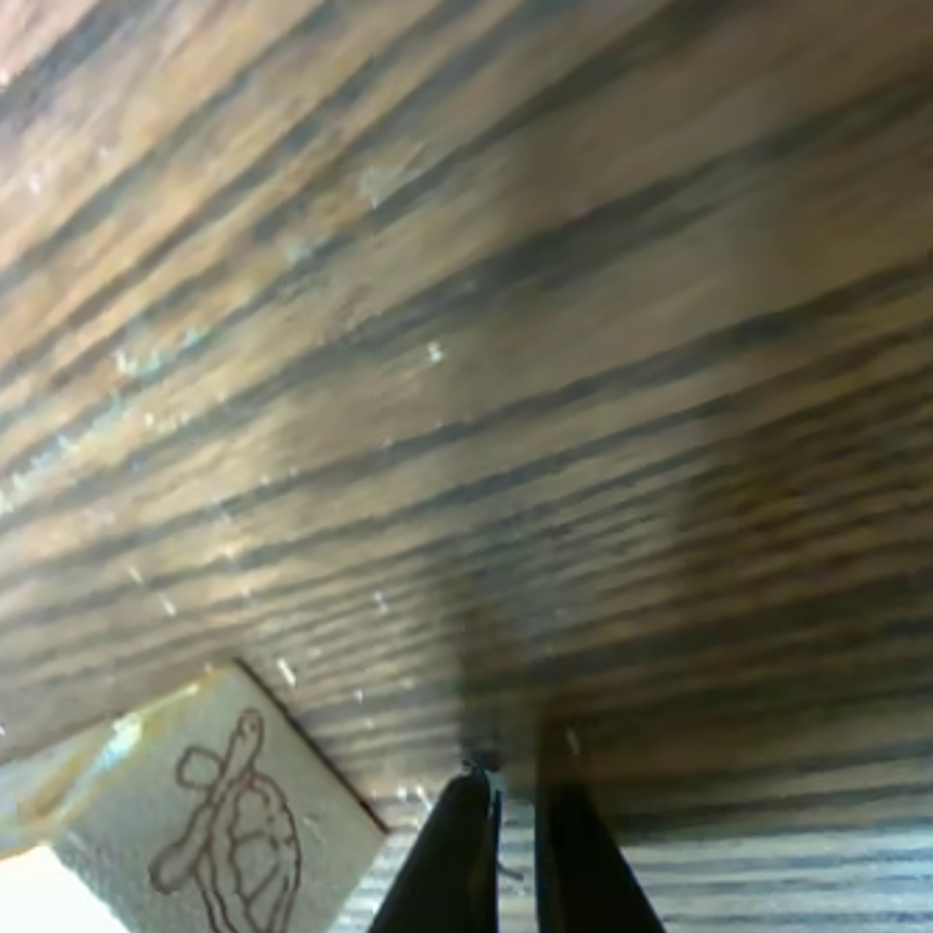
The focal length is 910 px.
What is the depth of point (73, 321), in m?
0.09
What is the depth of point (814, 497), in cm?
6.7
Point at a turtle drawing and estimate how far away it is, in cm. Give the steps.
Position in the image: (232, 853)
Opposite edges: (155, 884), (296, 839)
Size in pixels = √((296 - 155)² + (884 - 839)²) = 148 px
True size ≈ 1.6 cm
Depth = focal length · true size / size in pixels = 910 · 1.6 / 148 = 9.8 cm
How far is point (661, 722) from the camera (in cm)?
8.5
